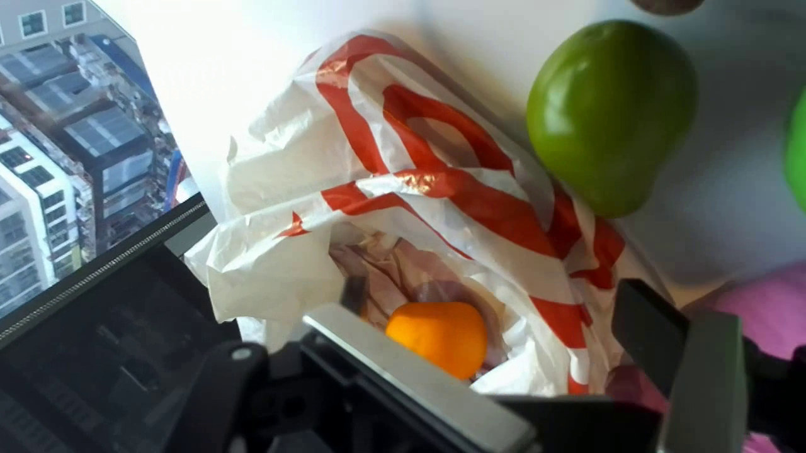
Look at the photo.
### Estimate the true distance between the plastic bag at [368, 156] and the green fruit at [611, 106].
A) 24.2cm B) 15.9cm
B)

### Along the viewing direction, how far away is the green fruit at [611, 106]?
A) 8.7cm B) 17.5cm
B)

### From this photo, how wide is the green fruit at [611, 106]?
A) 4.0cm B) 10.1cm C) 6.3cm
C)

